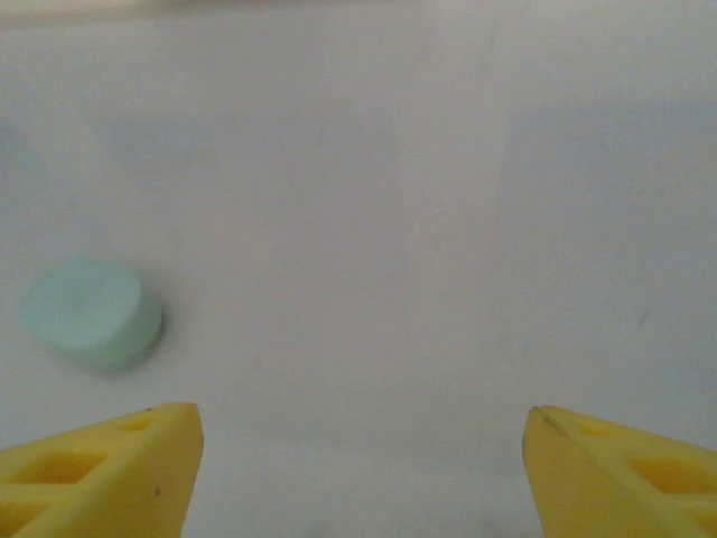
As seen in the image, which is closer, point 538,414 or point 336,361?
point 538,414

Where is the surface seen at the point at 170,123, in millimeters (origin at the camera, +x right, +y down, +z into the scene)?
(-125, -98, 297)

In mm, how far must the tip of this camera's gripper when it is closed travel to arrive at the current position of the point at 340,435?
65

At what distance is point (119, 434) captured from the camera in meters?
0.075

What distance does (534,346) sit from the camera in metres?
0.164

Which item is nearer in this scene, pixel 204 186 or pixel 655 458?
pixel 655 458

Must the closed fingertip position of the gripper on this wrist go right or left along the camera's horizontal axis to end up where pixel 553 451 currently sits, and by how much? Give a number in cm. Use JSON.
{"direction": "right", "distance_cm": 3.5}

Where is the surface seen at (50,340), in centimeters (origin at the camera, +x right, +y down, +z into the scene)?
(-11.9, 2.8, 17.0)

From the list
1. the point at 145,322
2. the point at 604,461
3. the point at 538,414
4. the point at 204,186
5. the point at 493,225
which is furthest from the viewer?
the point at 204,186

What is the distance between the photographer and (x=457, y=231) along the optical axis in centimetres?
20.5

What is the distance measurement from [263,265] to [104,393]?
8.4cm

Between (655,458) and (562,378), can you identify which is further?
(562,378)

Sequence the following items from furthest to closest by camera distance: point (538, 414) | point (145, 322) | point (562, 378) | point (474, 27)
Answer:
point (474, 27)
point (145, 322)
point (562, 378)
point (538, 414)

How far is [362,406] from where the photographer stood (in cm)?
15.9

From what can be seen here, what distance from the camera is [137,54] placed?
37.4 cm

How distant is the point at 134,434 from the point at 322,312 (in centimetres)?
11.5

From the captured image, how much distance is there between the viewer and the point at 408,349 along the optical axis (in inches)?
6.73

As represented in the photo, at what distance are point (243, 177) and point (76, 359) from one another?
0.413 feet

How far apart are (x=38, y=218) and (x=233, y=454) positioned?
0.197m

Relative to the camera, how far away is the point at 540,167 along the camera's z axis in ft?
0.736

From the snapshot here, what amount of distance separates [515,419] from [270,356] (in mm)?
94

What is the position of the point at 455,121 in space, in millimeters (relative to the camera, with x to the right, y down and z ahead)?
(59, -86, 257)

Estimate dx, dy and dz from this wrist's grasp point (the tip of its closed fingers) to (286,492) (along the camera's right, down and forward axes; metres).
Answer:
(-0.024, 0.040, 0.050)

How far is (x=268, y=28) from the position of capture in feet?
1.216

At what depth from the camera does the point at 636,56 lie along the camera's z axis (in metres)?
0.276

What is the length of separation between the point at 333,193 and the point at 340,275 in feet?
0.181

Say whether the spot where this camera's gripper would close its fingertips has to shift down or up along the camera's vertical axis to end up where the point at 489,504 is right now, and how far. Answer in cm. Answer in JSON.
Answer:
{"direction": "down", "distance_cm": 3.9}
